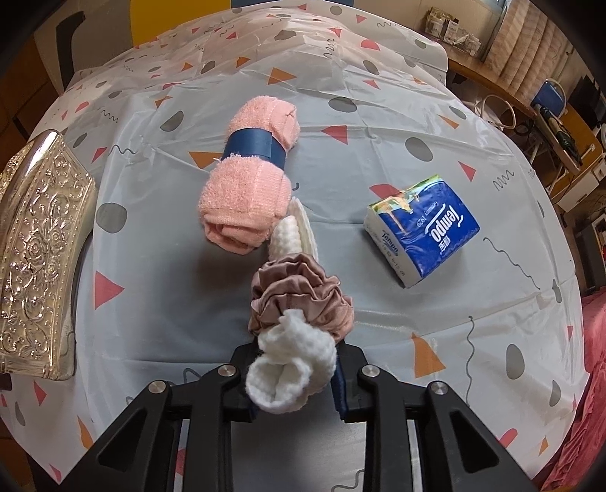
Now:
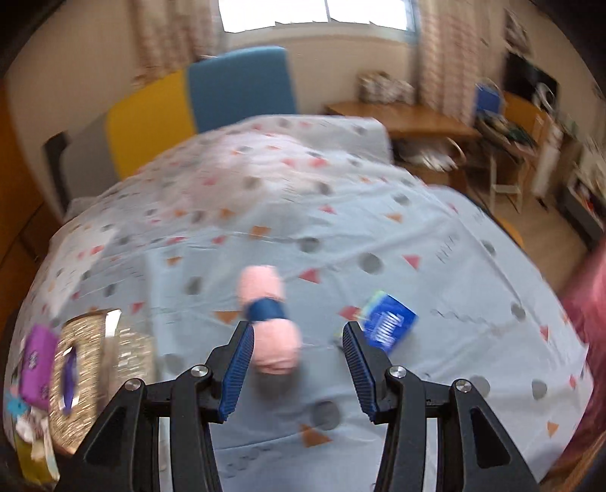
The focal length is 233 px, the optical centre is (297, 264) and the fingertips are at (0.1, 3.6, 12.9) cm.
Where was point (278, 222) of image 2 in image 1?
[307, 74]
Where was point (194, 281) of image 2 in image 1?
[176, 117]
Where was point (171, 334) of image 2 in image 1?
[124, 180]
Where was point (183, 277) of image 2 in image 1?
[163, 115]
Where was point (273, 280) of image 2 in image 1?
[284, 115]
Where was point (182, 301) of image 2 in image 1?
[152, 140]
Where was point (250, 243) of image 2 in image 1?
[263, 85]
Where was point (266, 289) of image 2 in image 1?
[270, 120]
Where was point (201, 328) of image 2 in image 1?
[164, 172]
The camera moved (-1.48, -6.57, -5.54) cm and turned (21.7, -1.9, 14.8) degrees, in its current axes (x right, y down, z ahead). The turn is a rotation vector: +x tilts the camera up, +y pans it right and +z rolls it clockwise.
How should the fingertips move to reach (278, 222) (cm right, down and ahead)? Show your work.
Match in image 1: (307, 74)
Lens distortion: too large to triangulate
Depth ≈ 34.9 cm
Right of the camera = (x − centre x) × depth ÷ focal length = (278 − 297) × 34.9 ÷ 233 = -2.8 cm
Down from the camera = (y − centre y) × depth ÷ focal length = (222 − 264) × 34.9 ÷ 233 = -6.3 cm
From the fingertips = (right, down, depth) − fingertips = (-2.8, -6.3, 34.9) − (0.1, 3.6, 12.9) = (-2.9, -9.9, 22.0) cm
If I closed now, would that point be between the fingertips? no
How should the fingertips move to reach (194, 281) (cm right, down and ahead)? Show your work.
Match in image 1: (176, 117)
Lens distortion: too large to triangulate
Depth ≈ 31.2 cm
Right of the camera ≈ -14.8 cm
Down from the camera ≈ 2.4 cm
From the fingertips = (right, down, depth) − fingertips = (-14.8, 2.4, 31.2) − (0.1, 3.6, 12.9) = (-14.9, -1.2, 18.3) cm
If I closed now, would that point be between the fingertips? no
